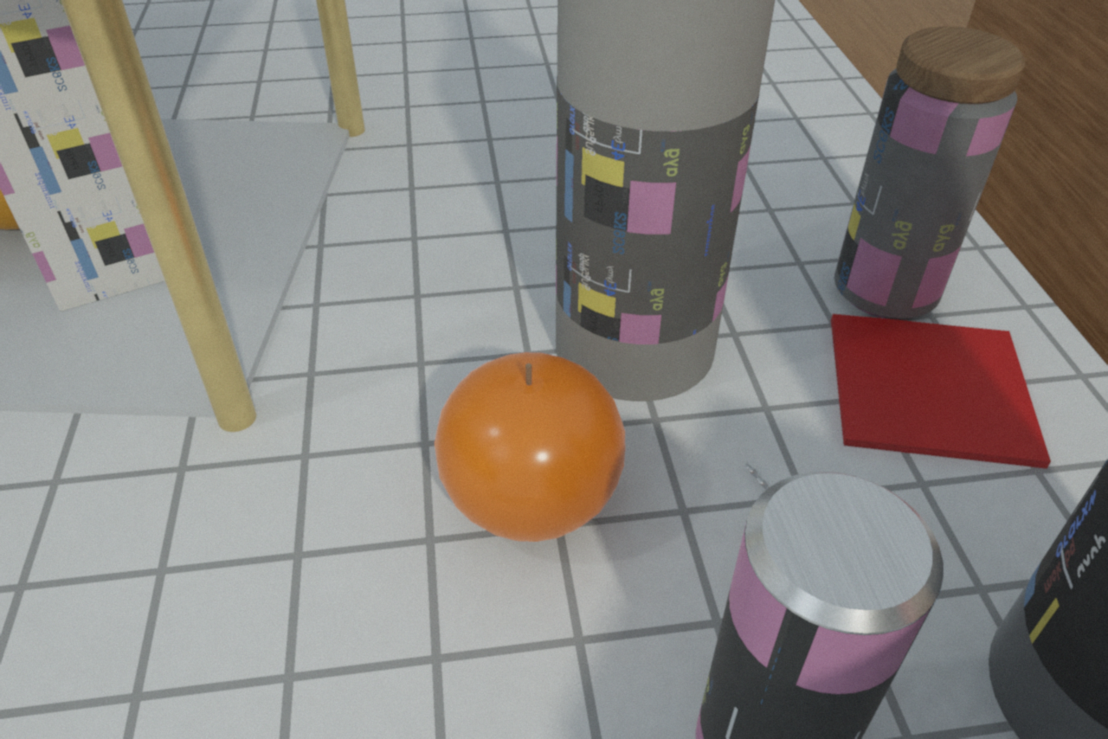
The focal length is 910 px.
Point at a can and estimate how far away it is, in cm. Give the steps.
Position in the image: (819, 610)
Opposite edges: (728, 595), (913, 641)
Size in the image = √((913 - 728)² + (641 - 595)²) = 191 px
Physical size ≈ 5.1 cm
Distance from the camera = focal length × physical size / size in the image = 910 × 5.1 / 191 = 24.3 cm
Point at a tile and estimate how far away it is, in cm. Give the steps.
Position in the image: (934, 391)
Opposite edges: (837, 380), (1031, 400)
Size in the image = √((1031 - 837)² + (400 - 380)²) = 195 px
Physical size ≈ 9.7 cm
Distance from the camera = focal length × physical size / size in the image = 910 × 9.7 / 195 = 45.3 cm
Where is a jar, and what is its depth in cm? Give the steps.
Position in the image: (926, 168)
Opposite edges: (868, 313), (974, 29)
Size in the image = √((974 - 868)² + (313 - 29)²) = 303 px
Physical size ≈ 15.4 cm
Distance from the camera = focal length × physical size / size in the image = 910 × 15.4 / 303 = 46.3 cm
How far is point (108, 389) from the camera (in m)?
0.467
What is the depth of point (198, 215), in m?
0.581
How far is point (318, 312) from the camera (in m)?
0.521
